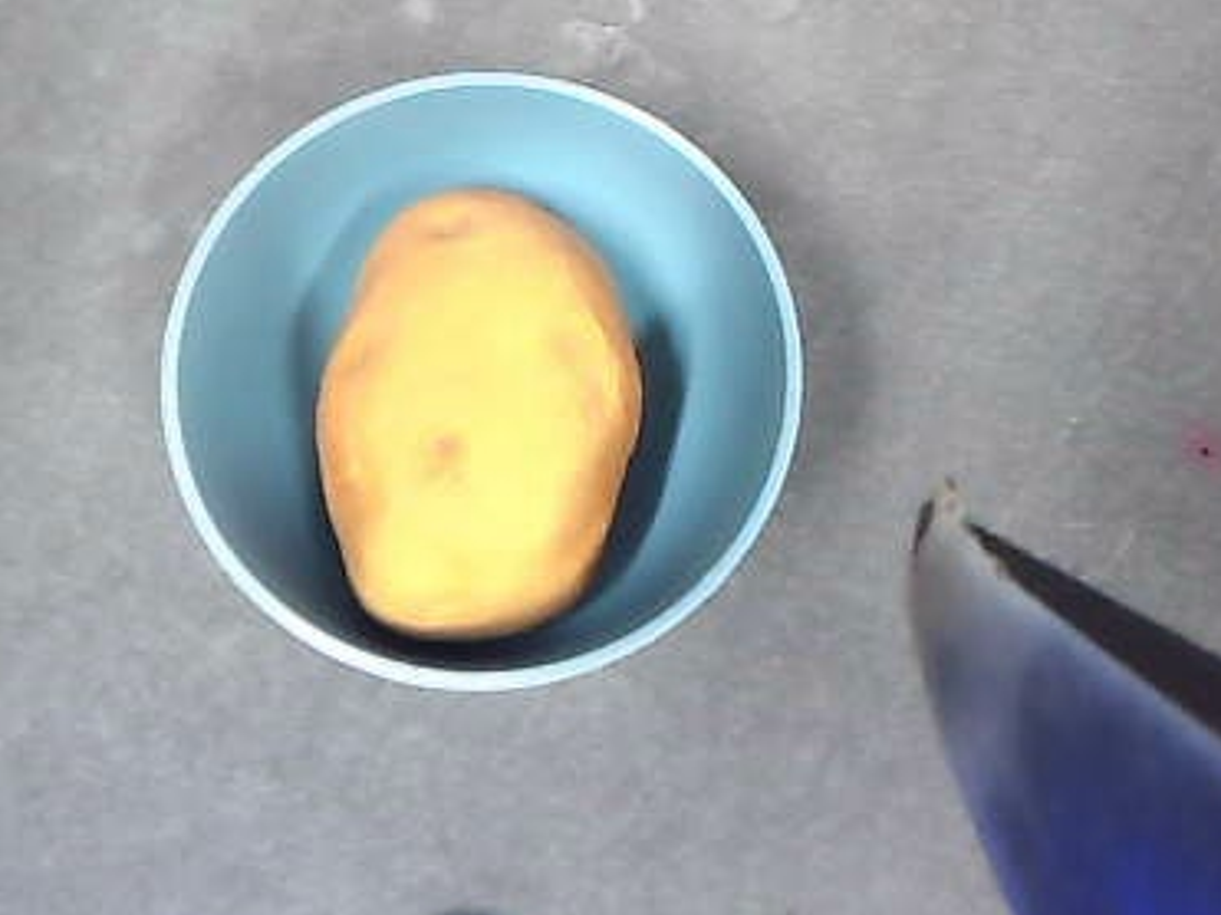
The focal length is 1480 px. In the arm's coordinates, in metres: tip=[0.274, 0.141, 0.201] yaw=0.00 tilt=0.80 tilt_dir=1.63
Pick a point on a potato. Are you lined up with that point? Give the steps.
Potato: at (478, 399)
Going straight down, the gripper lands at: (488, 764)
Gap right in the picture ≈ 0.000 m
Gap up in the picture ≈ 0.057 m
Picture right, in the arm's axes = (cos(yaw), sin(yaw)) = (cos(0.00), sin(0.00)) = (1.000, 0.000)
Picture up, in the arm's axes = (-sin(yaw), cos(yaw)) = (0.000, 1.000)
Move = gap right · picture right + gap up · picture up = 0.000 · (1.000, 0.000) + 0.057 · (0.000, 1.000) = (0.000, 0.057) m
New position = tip + move = (0.274, 0.141) + (0.000, 0.057) = (0.274, 0.198) m
Length of the move = √(0.000² + 0.057²) = 0.057 m
Lined up (within 0.02 m)? 0.057 ≥ 0.02, so no
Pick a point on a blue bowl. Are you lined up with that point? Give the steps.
Blue bowl: at (281, 245)
Going straight down, the gripper lands at: (488, 764)
Gap right in the picture ≈ -0.042 m
Gap up in the picture ≈ 0.099 m
Picture right, in the arm's axes = (cos(yaw), sin(yaw)) = (cos(0.00), sin(0.00)) = (1.000, 0.000)
Picture up, in the arm's axes = (-sin(yaw), cos(yaw)) = (0.000, 1.000)
Move = gap right · picture right + gap up · picture up = -0.042 · (1.000, 0.000) + 0.099 · (0.000, 1.000) = (-0.042, 0.099) m
New position = tip + move = (0.274, 0.141) + (-0.042, 0.099) = (0.232, 0.240) m
Length of the move = √((-0.042)² + 0.099²) = 0.108 m
Lined up (within 0.02 m)? 0.108 ≥ 0.02, so no
